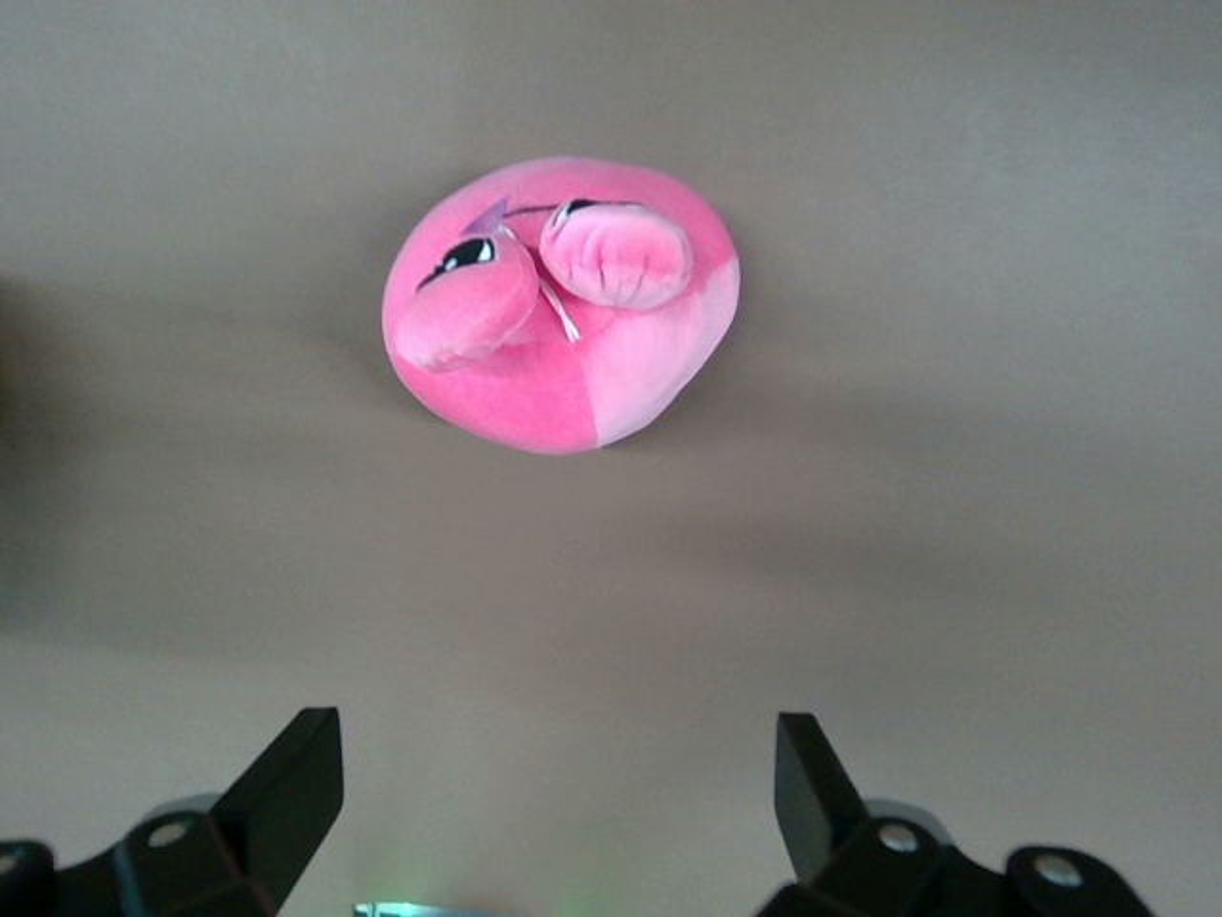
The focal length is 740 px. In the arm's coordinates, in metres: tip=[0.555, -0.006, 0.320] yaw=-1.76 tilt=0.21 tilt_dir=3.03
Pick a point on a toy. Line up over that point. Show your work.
Toy: at (562, 295)
Going straight down, the gripper lands at: (581, 451)
Error right in the image ≈ -0.005 m
Error up in the image ≈ 0.078 m
Image right, in the arm's axes = (cos(yaw), sin(yaw)) = (cos(-1.76), sin(-1.76)) = (-0.188, -0.982)
Image up, in the arm's axes = (-sin(yaw), cos(yaw)) = (0.982, -0.188)
Move = error right * image right + error up * image up = -0.005 * (-0.188, -0.982) + 0.078 * (0.982, -0.188) = (0.078, -0.010) m
New position = tip + move = (0.555, -0.006) + (0.078, -0.010) = (0.633, -0.016) m
Length of the move = sqrt(0.078^2 + (-0.010)^2) = 0.079 m
Lined up to begin with (within 0.02 m)? 0.079 >= 0.02, so no
